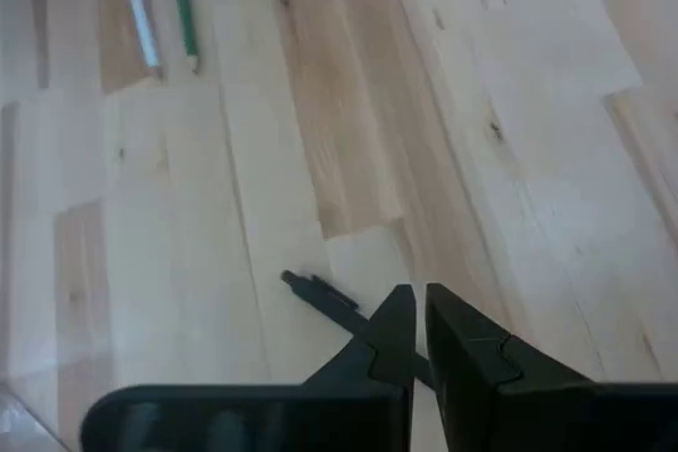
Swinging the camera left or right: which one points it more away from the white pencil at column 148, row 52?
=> Right.
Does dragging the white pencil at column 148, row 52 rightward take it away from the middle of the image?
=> No.
